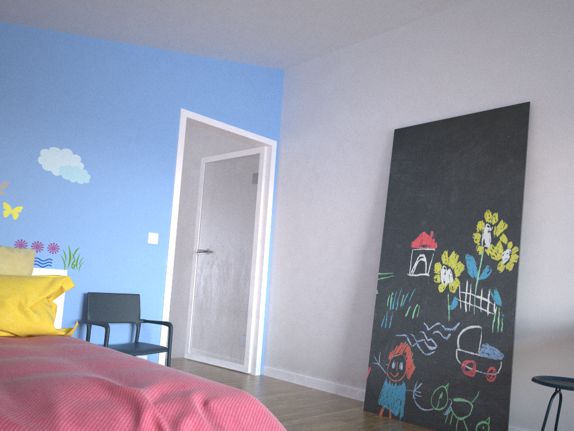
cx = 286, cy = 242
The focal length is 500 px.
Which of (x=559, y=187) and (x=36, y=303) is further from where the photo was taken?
(x=559, y=187)

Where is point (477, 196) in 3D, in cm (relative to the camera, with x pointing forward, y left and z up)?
(311, -119, 29)

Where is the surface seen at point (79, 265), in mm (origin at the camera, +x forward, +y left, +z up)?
(3324, 1387, -149)

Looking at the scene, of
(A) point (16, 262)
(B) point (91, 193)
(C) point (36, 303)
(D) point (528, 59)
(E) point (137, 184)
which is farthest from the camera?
(E) point (137, 184)

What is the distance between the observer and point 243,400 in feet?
5.40

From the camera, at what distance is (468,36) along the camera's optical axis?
337 cm

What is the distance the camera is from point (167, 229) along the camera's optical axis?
3795 millimetres

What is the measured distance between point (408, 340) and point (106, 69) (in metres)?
2.77

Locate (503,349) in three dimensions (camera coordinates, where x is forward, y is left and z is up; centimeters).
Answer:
(281, -122, -61)

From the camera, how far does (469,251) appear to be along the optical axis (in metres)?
3.07

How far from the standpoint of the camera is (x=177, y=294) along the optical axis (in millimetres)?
5568

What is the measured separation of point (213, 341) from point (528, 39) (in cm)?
356

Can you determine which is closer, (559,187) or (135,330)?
(559,187)

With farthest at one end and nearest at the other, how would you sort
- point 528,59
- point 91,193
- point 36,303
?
point 91,193 → point 528,59 → point 36,303

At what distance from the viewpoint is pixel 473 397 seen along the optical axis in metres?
2.87

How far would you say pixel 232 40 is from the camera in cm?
374

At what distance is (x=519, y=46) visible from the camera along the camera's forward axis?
311 centimetres

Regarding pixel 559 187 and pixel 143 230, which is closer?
pixel 559 187

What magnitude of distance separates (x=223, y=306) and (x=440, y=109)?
2.61 meters

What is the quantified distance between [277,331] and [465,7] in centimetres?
290

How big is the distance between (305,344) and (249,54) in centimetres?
244

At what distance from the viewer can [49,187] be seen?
3.19 meters

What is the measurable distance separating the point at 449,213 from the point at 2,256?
2677mm
